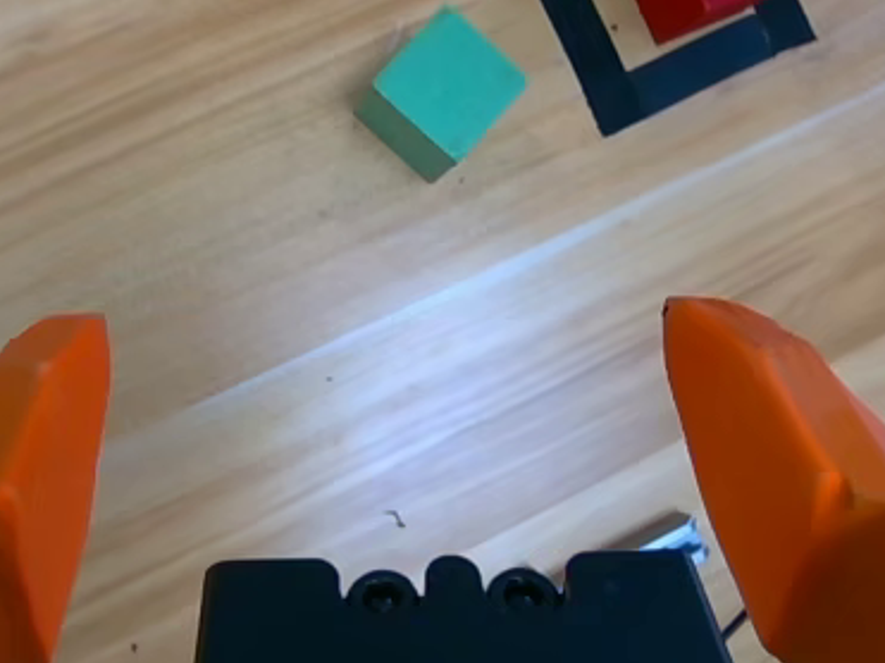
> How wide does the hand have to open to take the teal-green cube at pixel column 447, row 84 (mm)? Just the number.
51
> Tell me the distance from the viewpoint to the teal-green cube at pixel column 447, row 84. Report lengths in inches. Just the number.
12.5
